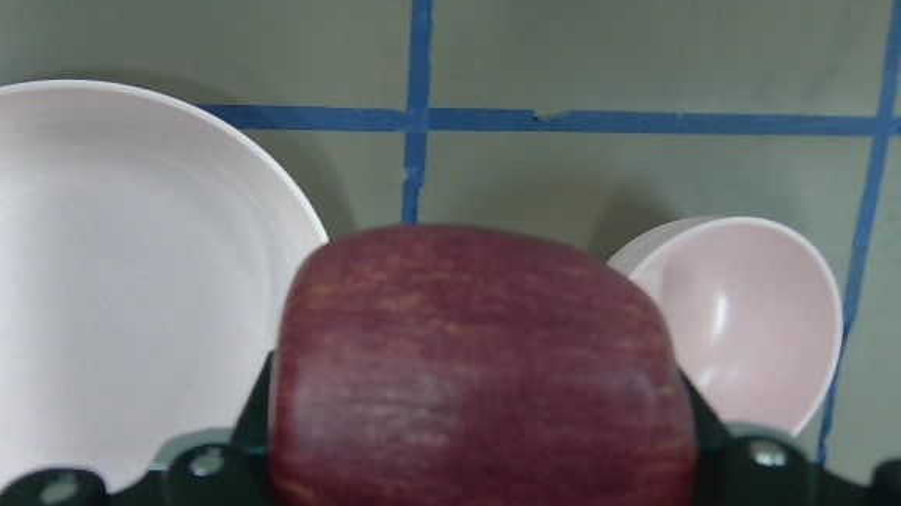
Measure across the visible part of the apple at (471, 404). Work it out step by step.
True span ≈ 6.6 cm
Edge pixels: (271, 404), (688, 404)
Apparent span = 688 − 271 = 417 px
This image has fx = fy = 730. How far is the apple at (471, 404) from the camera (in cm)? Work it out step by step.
Depth = focal length × true span ÷ apparent span = 730 × 6.6 ÷ 417 = 11.6 cm
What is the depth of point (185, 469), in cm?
10.6
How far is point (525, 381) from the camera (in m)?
0.109
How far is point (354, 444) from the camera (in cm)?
10.5
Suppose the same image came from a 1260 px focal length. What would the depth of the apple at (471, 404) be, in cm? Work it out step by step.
Depth = focal length × true span ÷ apparent span = 1260 × 6.6 ÷ 417 = 19.9 cm
